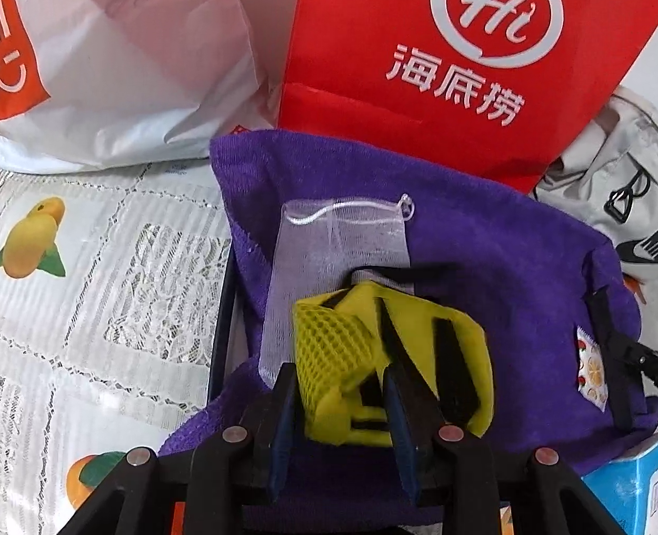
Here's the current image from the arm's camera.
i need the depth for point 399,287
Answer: Estimated at 173 mm.
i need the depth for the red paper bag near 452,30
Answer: Estimated at 145 mm.
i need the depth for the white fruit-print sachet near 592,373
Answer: Estimated at 189 mm.
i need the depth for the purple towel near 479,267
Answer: Estimated at 214 mm.
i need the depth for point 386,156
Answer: Estimated at 200 mm.
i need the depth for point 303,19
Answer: Estimated at 156 mm.
